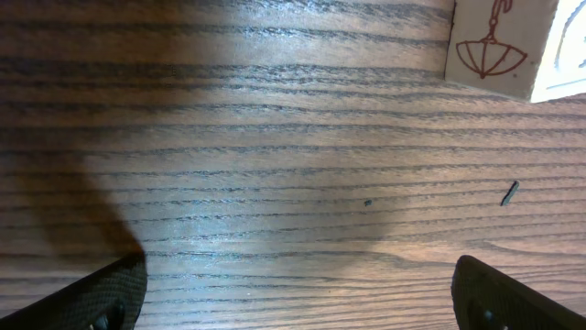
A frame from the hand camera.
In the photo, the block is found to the right of the gripper.
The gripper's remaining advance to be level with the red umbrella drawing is 1.5 centimetres.
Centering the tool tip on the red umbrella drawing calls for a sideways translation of 5.5 centimetres right.
